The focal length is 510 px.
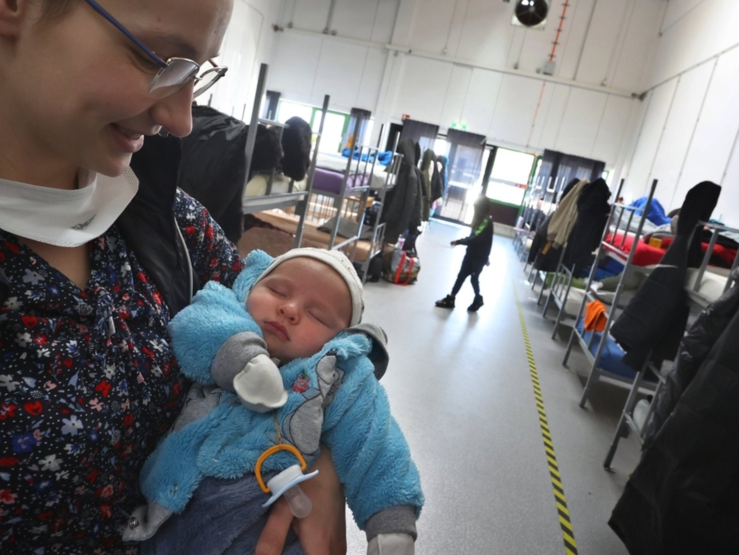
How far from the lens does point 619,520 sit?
2.29 metres

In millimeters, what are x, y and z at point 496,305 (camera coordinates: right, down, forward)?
(1744, 389, 6865)

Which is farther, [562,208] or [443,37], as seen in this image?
[443,37]

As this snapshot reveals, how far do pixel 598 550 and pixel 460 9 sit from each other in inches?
566

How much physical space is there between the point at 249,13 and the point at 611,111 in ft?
32.1

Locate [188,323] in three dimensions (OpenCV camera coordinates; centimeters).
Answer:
(-34, 9, 99)

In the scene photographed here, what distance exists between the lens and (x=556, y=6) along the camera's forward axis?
43.6 feet

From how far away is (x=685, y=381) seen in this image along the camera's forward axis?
219 cm

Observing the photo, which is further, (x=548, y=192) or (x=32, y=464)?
(x=548, y=192)

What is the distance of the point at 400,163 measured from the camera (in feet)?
21.3

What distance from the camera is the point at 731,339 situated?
201cm

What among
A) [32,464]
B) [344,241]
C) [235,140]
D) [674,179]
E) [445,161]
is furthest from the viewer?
[445,161]

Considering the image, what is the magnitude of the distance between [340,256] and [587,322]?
3624 millimetres

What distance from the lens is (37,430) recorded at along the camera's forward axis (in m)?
0.71

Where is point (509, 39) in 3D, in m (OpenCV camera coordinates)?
(3.84, -6.48, 13.63)

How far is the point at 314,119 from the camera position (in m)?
15.1

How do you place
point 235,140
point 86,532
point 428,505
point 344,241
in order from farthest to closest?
point 344,241
point 235,140
point 428,505
point 86,532

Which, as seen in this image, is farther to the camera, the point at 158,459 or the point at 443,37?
the point at 443,37

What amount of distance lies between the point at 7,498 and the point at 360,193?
541cm

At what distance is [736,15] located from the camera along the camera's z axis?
25.5ft

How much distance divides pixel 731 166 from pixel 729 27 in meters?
2.88

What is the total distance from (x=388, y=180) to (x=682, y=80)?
7.63 meters

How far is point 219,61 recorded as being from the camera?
12040mm
